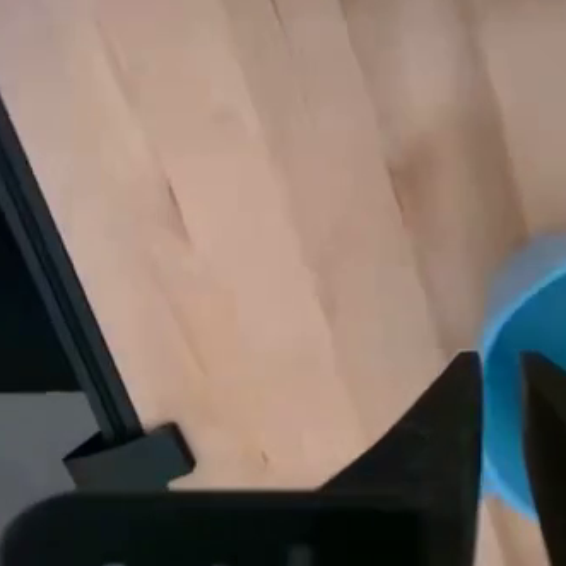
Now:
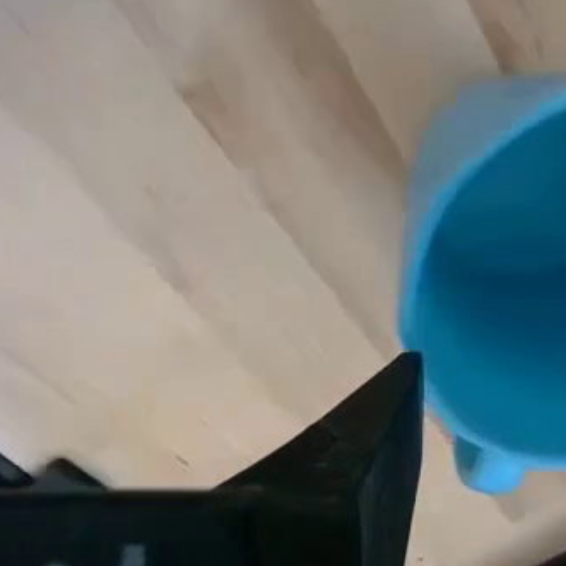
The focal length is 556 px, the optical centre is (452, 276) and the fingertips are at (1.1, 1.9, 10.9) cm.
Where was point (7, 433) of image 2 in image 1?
[146, 389]
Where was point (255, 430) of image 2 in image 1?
[333, 447]
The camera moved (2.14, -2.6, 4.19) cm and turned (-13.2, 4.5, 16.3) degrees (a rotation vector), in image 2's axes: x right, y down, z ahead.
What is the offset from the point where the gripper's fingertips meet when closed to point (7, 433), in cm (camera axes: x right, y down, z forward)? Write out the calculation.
Same point in image 1: (146, 389)
Lens distortion: small
With the camera's turn undone = (146, 389) rotated by (13.2, -4.5, -16.3) degrees = (127, 351)
Parallax in x = 127 − 7 = 120 px
Pixels from centre = 127 − 452 = -325 px
Depth = (focal length × move right − pixels from centre × move ahead) ÷ parallax = (556 × 2.14 − (-325) × 4.19) ÷ 120 = (1189.84 − (-1361.75)) ÷ 120 = 2551.59 ÷ 120 = 21.3 cm
Right of the camera ≈ -17.3 cm
Down from the camera ≈ 6.1 cm
From the fingertips = (right, down, depth) − fingertips = (-17.3, 6.1, 21.3) − (1.1, 1.9, 10.9) = (-18.4, 4.2, 10.4) cm
Between the fingers? no
